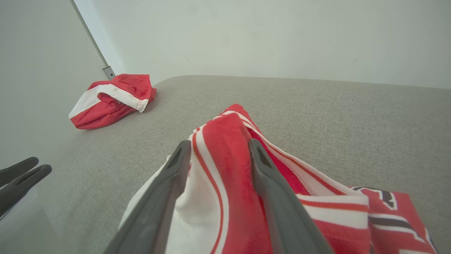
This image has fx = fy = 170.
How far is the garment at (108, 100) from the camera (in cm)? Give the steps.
True span ≈ 19.7 cm
Edge pixels: (69, 114), (151, 86)
Span in the image = √((151 − 69)² + (114 − 86)²) = 87 px
Depth = focal length × true span ÷ span in the image = 170 × 19.7 ÷ 87 = 38.5 cm
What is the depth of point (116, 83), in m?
0.375
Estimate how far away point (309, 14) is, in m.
0.431
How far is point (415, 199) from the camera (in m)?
0.130
